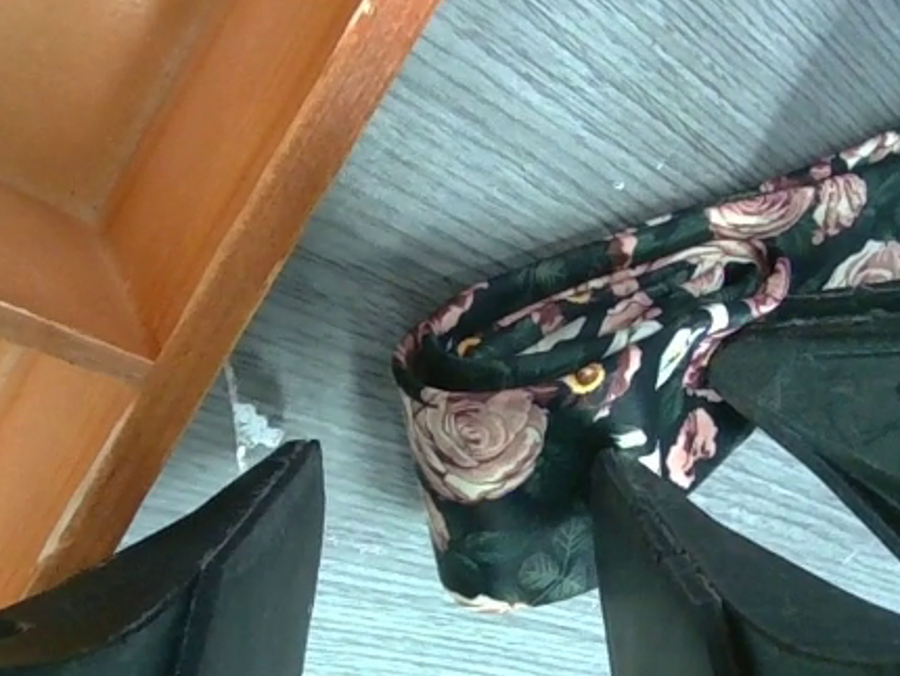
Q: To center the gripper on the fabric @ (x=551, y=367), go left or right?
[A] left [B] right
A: [B]
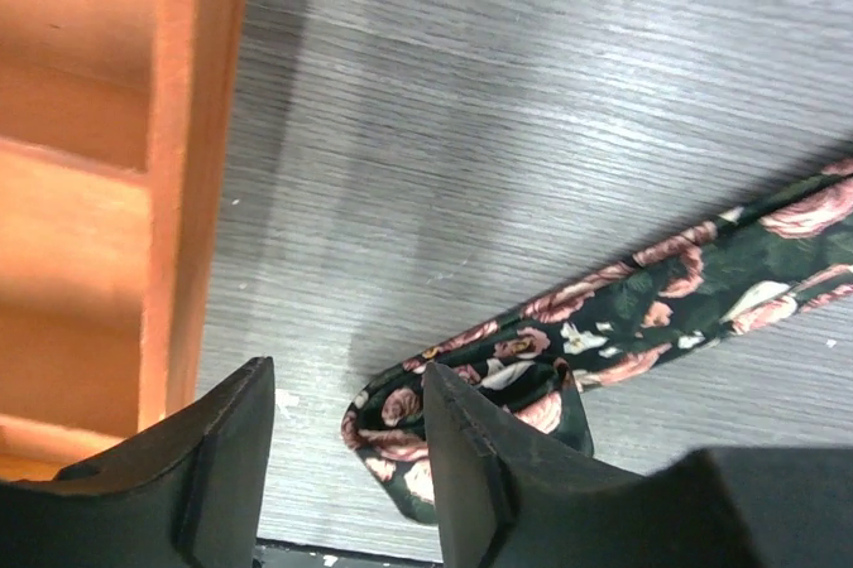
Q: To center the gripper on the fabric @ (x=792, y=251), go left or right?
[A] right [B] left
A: [A]
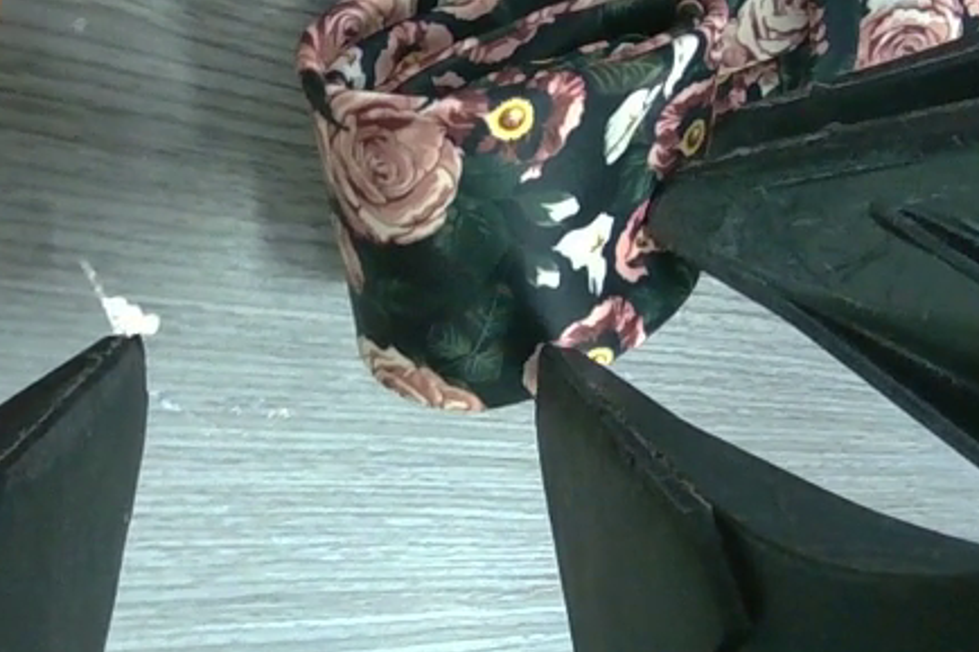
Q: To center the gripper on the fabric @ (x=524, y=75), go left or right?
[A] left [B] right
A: [B]
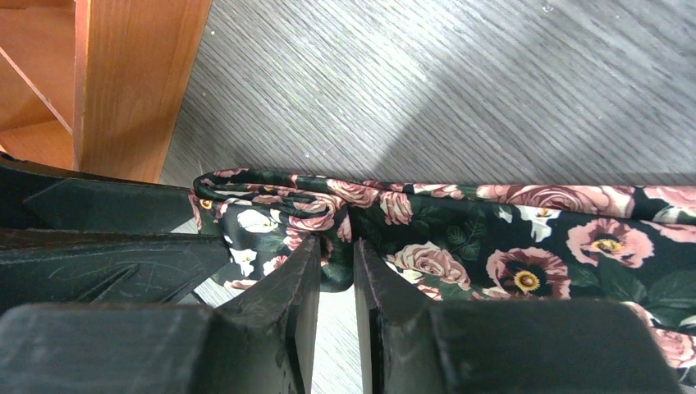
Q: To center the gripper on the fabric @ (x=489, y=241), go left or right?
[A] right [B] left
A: [A]
